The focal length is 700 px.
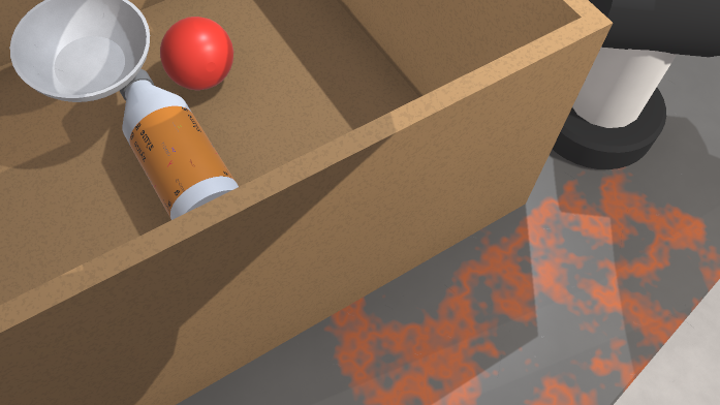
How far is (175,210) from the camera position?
550mm

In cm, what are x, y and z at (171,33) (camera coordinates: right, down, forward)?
(-16.9, -15.1, 62.2)

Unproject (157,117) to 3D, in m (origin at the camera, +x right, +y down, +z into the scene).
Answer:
(-0.168, -0.071, 0.577)

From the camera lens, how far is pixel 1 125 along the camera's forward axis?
639 millimetres

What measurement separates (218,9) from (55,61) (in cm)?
18.0

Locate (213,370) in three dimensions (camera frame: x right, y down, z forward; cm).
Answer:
(-10.7, 12.2, 51.1)

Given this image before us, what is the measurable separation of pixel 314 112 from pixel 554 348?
29.6 centimetres

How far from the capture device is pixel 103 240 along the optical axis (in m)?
0.58

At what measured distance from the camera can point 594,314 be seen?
22.60 inches

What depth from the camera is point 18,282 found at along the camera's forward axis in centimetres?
56.3

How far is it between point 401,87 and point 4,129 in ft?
1.22

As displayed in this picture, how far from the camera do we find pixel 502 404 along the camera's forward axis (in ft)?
1.75

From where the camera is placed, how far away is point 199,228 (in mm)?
351

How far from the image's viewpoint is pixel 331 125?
2.145 ft

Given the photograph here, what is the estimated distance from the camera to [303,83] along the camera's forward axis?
67.8cm
